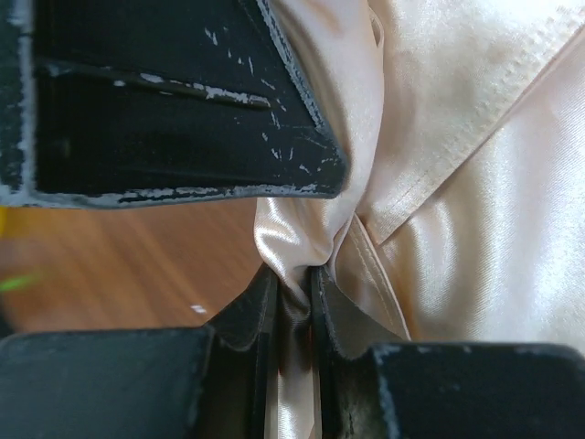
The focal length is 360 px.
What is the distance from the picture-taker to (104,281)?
246 mm

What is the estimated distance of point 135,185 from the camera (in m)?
0.072

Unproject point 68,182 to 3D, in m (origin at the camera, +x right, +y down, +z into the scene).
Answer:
(-0.040, -0.007, 0.062)

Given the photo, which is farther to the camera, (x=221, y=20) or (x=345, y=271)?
(x=345, y=271)

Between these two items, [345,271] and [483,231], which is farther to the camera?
[345,271]

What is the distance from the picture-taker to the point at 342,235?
0.129 meters

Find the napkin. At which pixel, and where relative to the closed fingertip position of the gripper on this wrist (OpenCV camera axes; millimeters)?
[475, 183], offset (56, -31, -38)

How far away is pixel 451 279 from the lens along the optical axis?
0.397 ft

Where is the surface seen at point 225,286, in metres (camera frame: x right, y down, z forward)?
(-0.039, 0.032, 0.187)

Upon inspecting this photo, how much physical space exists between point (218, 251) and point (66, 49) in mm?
134

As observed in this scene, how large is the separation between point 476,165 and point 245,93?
73 mm

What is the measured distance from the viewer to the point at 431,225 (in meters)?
0.122

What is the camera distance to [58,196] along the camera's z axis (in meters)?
0.061

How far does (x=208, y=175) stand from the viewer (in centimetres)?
8.3

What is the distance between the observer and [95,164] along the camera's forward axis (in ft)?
0.218

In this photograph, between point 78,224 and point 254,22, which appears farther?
point 78,224

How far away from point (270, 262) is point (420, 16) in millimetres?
92

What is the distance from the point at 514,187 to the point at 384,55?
0.058 metres
